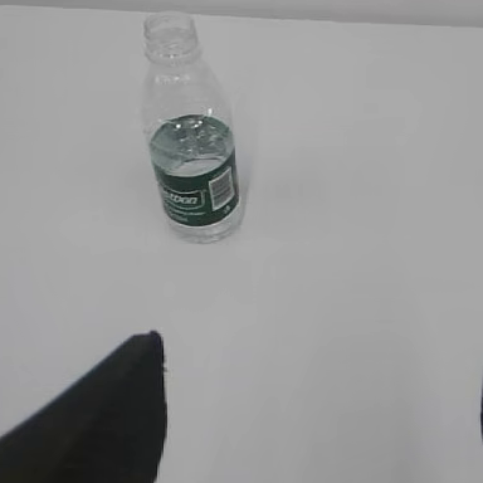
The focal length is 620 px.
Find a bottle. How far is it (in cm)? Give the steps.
Position in the image: (186, 108)
Edge pixels: (146, 132), (230, 122)
Span in pixels = sqrt((230 - 146)^2 + (132 - 122)^2) = 85 px
Physical span: about 5.5 cm
Distance from the camera = focal length * physical span / span in pixels = 620 * 5.5 / 85 = 40.1 cm
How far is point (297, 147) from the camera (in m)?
0.548
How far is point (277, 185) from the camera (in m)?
0.518
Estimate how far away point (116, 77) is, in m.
0.601
